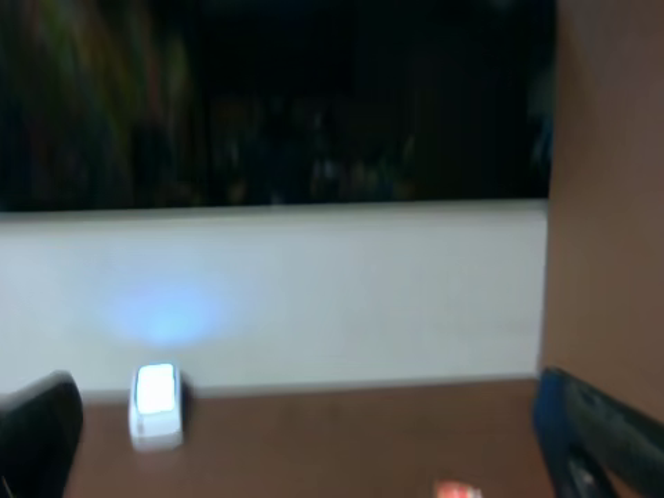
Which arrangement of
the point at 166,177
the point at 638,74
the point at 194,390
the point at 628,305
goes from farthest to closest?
1. the point at 194,390
2. the point at 166,177
3. the point at 628,305
4. the point at 638,74

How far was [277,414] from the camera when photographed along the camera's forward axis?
86.7 cm

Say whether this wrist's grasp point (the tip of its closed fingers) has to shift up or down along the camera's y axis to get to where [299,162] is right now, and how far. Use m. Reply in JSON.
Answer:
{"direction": "up", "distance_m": 0.197}

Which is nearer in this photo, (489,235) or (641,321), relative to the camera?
(641,321)

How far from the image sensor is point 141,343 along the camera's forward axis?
879 millimetres

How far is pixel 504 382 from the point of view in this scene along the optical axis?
96.4 cm

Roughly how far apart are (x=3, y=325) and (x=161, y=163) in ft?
1.532

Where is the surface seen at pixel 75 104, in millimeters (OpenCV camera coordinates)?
(-465, -262, 775)

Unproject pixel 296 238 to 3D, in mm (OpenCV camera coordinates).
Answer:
(-69, -20, 850)

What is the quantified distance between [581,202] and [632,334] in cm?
22.7

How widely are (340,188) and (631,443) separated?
2.632 ft

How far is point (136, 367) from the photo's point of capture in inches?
35.12

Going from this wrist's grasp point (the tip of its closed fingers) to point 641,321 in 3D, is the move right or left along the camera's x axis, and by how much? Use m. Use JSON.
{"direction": "right", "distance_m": 0.466}

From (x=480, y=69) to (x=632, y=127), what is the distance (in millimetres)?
268

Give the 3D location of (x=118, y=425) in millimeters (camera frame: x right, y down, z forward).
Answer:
(-410, 338, 830)

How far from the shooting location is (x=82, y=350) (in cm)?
87.3

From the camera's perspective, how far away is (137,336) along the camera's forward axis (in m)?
0.874

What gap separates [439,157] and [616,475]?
82.1 centimetres

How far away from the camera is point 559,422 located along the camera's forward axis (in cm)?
9.0

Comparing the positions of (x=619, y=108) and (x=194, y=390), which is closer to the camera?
(x=619, y=108)

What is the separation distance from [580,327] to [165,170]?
812mm

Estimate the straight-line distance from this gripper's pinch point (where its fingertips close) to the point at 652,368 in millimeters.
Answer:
772

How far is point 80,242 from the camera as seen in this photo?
82.3 cm

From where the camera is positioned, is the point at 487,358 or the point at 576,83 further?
the point at 487,358

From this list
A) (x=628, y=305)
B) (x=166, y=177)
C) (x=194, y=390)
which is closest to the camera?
(x=628, y=305)

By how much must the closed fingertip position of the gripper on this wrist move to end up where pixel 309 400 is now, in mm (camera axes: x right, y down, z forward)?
(-41, 272, 814)

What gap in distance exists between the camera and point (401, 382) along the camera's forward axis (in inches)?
37.97
